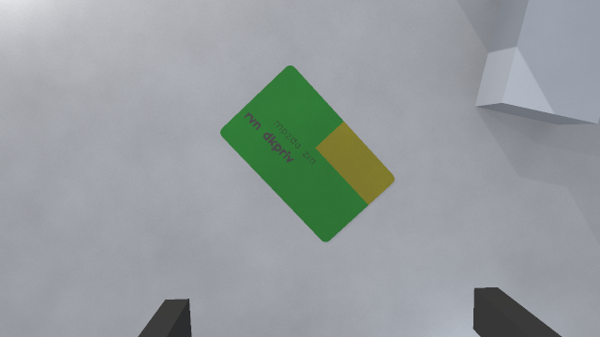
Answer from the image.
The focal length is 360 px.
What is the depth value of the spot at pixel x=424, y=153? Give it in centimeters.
I'd estimate 20.1 cm.

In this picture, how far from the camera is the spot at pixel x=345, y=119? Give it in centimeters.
I'd estimate 19.8 cm.

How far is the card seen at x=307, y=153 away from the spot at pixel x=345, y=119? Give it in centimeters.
~2.8 cm

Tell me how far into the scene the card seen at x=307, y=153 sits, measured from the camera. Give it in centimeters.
Around 19.9 cm.

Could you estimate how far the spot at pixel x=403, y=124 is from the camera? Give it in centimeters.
19.9 cm or so.

